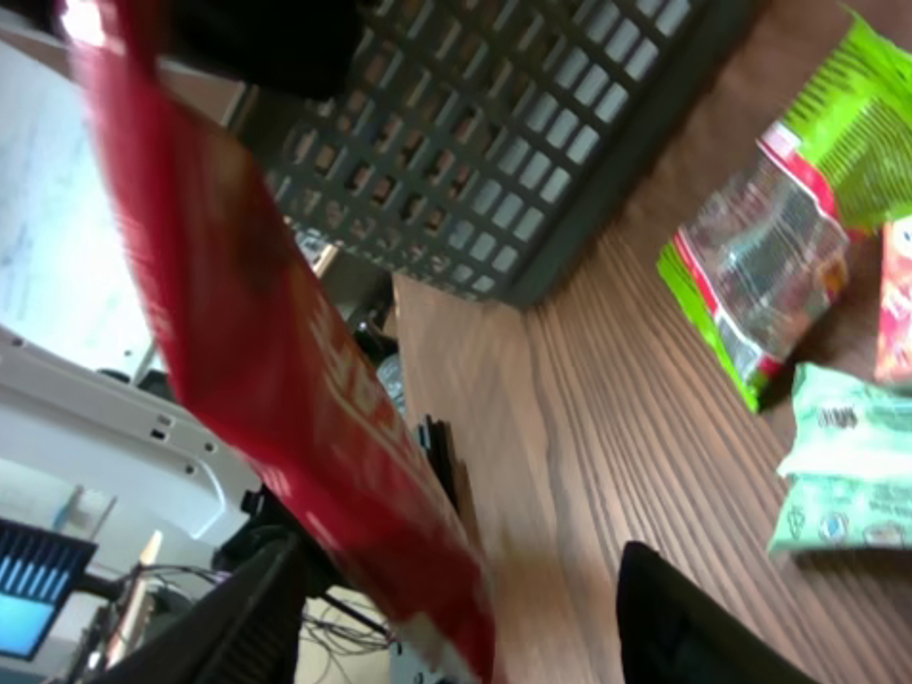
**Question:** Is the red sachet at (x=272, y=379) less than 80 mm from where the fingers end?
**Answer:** yes

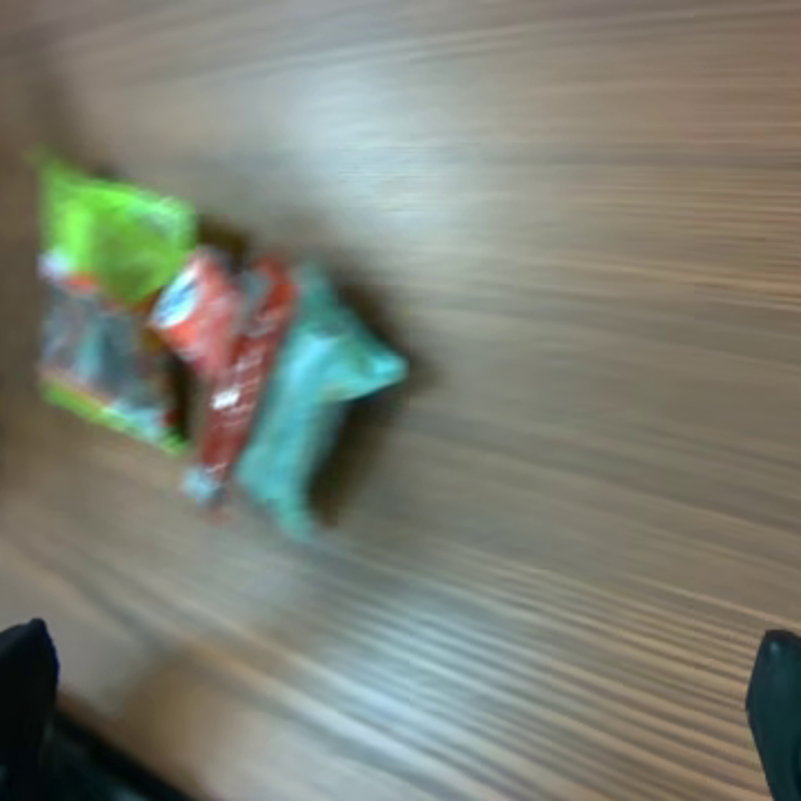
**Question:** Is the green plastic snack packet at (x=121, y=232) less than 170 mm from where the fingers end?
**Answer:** no

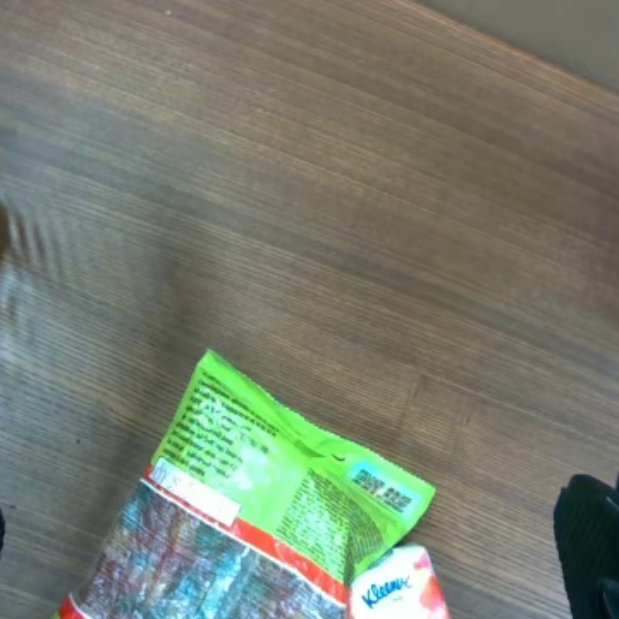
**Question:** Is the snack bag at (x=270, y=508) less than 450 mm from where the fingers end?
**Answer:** yes

